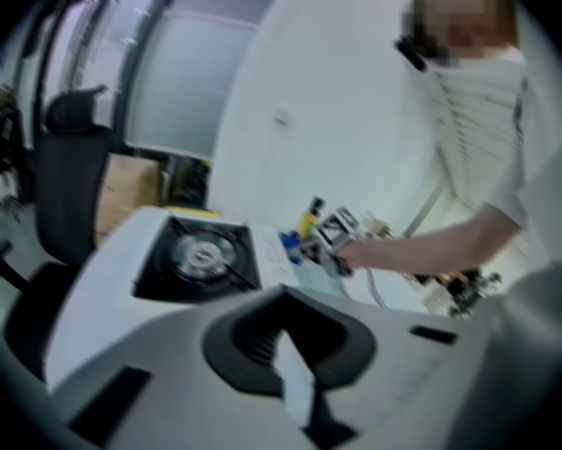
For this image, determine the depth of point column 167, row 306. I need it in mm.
Approx. 160 mm.
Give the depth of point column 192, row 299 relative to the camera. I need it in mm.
Approx. 186 mm.
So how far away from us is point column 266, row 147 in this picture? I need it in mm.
Approx. 895 mm.
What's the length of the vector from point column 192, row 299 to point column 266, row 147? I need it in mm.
Approx. 956 mm.
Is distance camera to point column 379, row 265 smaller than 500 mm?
Yes.
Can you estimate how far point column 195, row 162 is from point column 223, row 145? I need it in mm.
Approx. 1133 mm.
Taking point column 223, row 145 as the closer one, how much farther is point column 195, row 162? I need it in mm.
Approx. 794 mm.
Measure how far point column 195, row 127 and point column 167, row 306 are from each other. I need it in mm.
Approx. 1313 mm.
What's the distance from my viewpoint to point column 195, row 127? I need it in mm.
Approx. 927 mm.
